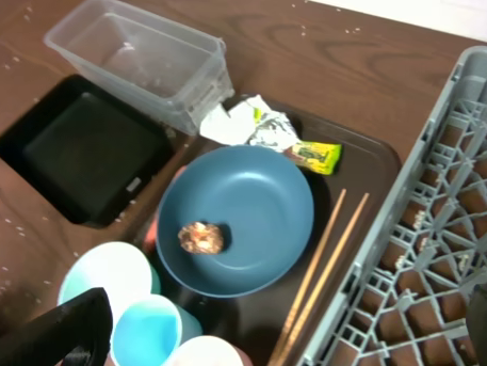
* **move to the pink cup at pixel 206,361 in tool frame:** Left 8.2 centimeters, down 21.2 centimeters, forward 15.6 centimeters
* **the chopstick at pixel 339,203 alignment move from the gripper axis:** Right 6.1 centimeters, down 13.8 centimeters
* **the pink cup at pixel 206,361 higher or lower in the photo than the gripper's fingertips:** Lower
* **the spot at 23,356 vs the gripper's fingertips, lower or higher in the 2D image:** Lower
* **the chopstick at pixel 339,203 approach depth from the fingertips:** 34.1 centimeters
